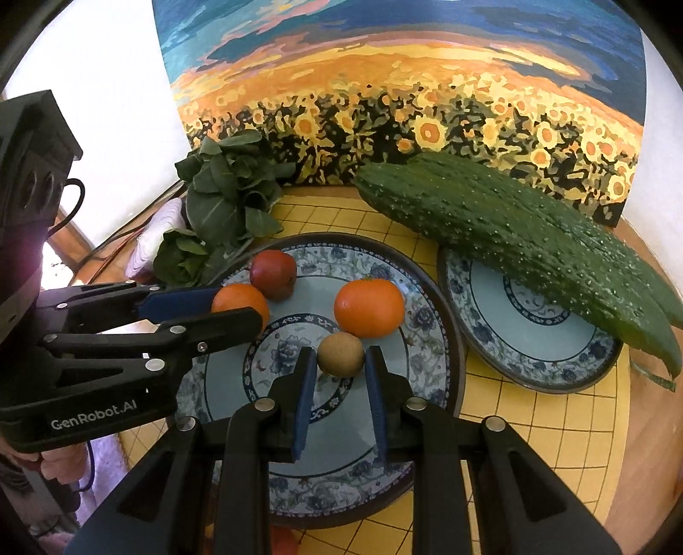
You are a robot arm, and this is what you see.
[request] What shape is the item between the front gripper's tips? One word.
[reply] Round
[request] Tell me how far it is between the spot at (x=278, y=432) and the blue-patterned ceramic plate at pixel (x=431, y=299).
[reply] 10.2 cm
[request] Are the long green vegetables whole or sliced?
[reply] They are whole
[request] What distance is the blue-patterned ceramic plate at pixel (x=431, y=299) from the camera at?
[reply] 13.6 cm
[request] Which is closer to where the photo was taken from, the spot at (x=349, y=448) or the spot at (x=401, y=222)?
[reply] the spot at (x=349, y=448)
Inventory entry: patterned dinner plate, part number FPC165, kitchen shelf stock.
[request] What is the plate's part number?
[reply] FPC165
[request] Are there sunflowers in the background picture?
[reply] Yes, many sunflowers
